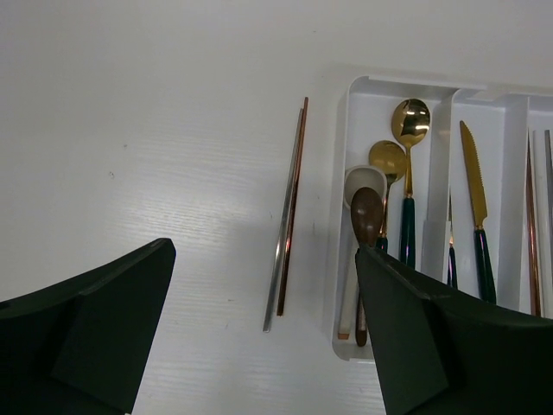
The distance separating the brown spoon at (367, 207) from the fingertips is 19.6 cm.
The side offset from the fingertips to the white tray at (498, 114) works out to 24.3 cm right.
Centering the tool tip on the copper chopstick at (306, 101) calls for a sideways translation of 3.5 cm right.
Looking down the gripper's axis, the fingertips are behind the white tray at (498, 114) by 23.0 cm.
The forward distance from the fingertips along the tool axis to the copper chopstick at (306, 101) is 23.3 cm.
